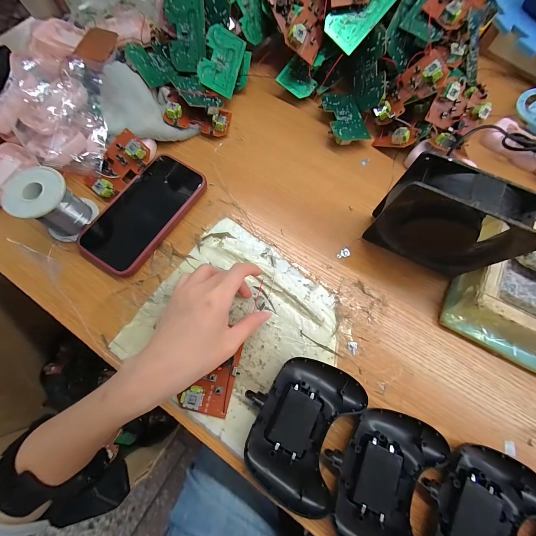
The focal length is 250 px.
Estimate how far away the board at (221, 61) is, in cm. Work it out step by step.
Edge pixels: (228, 29), (210, 89)
Real size ≈ 9.2 cm
Size in the image = √((228 − 210)² + (89 − 29)²) = 63 px
Distance from the camera = focal length × real size ÷ size in the image = 250 × 9.2 ÷ 63 = 36.5 cm
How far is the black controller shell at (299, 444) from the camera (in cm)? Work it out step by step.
Edge pixels: (325, 363), (277, 501)
Real size ≈ 14.5 cm
Size in the image = √((325 − 277)² + (501 − 363)²) = 146 px
Distance from the camera = focal length × real size ÷ size in the image = 250 × 14.5 ÷ 146 = 24.8 cm
